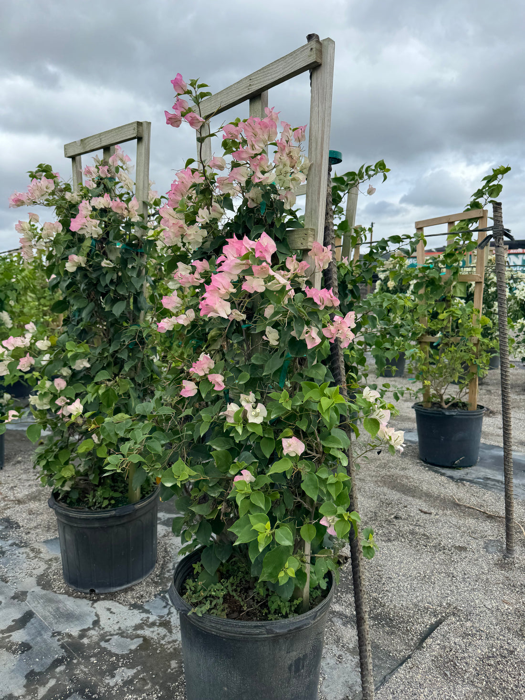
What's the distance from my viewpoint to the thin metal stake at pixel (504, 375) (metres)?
2.241 metres
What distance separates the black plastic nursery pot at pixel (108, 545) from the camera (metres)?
1.926 metres
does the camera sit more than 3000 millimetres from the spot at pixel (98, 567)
no
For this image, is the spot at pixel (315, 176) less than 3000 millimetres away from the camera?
yes
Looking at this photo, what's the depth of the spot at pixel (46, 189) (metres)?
1.929 metres
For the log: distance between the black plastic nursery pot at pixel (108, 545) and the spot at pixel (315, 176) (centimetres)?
145.7 centimetres
